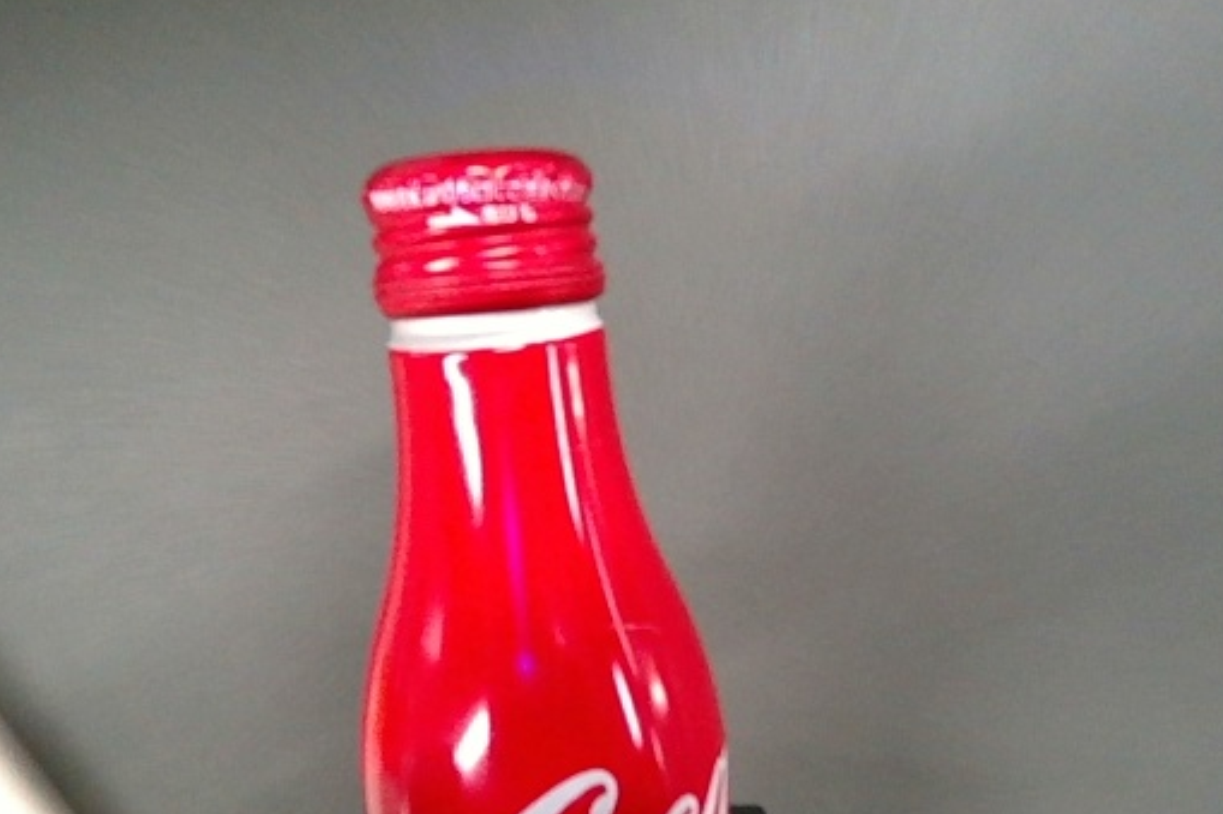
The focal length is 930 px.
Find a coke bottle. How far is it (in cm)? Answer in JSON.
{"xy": [541, 716], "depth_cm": 10.9}
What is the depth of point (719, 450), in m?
0.25
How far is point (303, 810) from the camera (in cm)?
26.7
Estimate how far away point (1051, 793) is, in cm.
27.4
